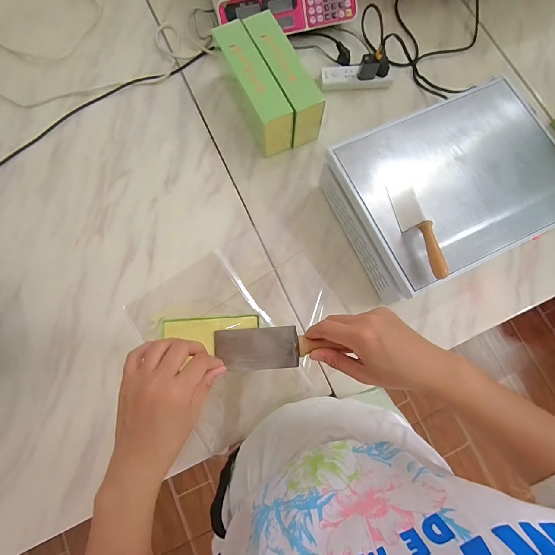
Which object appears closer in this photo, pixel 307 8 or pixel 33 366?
pixel 33 366

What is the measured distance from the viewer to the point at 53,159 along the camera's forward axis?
2.317 ft

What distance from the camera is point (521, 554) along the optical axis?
18.5cm

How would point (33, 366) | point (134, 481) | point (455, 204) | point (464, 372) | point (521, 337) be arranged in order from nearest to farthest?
1. point (134, 481)
2. point (464, 372)
3. point (455, 204)
4. point (33, 366)
5. point (521, 337)

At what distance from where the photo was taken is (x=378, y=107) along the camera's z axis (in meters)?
0.753

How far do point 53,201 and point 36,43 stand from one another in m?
0.471

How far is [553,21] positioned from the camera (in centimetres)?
81.0

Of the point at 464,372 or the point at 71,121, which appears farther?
the point at 71,121

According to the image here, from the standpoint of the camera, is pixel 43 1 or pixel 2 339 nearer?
pixel 2 339

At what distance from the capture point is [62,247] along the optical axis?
65.6cm

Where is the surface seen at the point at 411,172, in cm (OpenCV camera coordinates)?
(24.7, -19.4, 56.1)

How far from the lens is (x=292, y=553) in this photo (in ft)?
0.735

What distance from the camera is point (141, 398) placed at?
0.268 meters

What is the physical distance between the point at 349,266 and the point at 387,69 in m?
0.493

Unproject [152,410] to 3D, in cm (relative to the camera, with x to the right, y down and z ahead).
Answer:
(-10.8, 11.5, 26.2)

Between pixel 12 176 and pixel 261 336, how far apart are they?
2.408 feet

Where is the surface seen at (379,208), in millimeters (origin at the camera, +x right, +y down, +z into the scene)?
(185, -124, 546)

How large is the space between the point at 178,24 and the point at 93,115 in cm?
33.8

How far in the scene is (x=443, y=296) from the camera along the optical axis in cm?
64.7

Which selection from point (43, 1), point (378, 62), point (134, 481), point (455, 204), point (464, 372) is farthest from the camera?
point (43, 1)

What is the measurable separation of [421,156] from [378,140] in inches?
3.42

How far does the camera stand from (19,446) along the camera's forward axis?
23.03 inches

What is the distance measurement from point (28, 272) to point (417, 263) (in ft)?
2.584
